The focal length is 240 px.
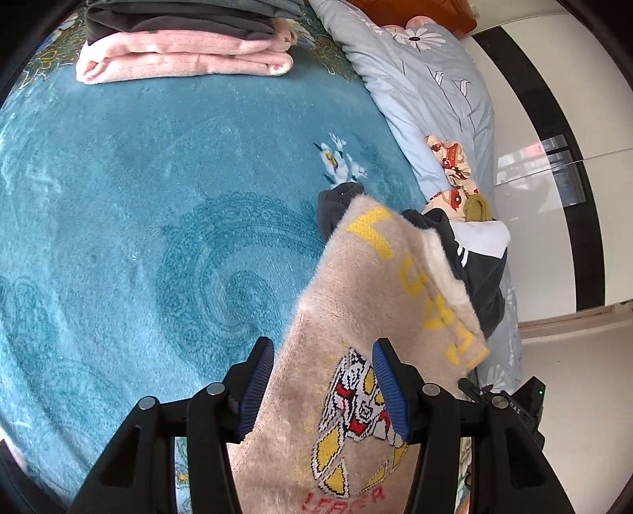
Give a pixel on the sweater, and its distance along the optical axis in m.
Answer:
[356, 356], 0.245 m

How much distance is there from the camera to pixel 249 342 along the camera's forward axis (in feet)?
0.633

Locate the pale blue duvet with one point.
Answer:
[427, 79]

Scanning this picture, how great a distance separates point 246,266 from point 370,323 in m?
0.123

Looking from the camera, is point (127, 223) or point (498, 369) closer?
point (127, 223)

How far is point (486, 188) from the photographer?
82.1cm

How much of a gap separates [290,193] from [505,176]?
5.235 ft

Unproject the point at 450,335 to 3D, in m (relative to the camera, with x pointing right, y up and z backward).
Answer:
(0.179, -0.079, -0.293)

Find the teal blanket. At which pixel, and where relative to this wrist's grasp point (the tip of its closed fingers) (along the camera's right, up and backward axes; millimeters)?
[158,237], offset (-127, 67, -28)

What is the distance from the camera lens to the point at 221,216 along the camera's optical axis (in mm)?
198

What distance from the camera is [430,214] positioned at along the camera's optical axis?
0.416 meters

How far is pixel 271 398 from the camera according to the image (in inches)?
6.96

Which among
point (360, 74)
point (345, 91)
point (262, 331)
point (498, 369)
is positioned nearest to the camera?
point (262, 331)

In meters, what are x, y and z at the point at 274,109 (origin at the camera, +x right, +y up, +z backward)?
(-0.061, 0.225, -0.262)

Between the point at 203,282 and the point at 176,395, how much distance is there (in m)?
0.093

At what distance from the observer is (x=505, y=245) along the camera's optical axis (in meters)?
0.414

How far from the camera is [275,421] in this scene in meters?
0.172

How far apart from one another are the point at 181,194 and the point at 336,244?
148 millimetres

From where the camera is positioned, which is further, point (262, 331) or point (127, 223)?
point (262, 331)

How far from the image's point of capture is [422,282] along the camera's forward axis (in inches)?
10.54
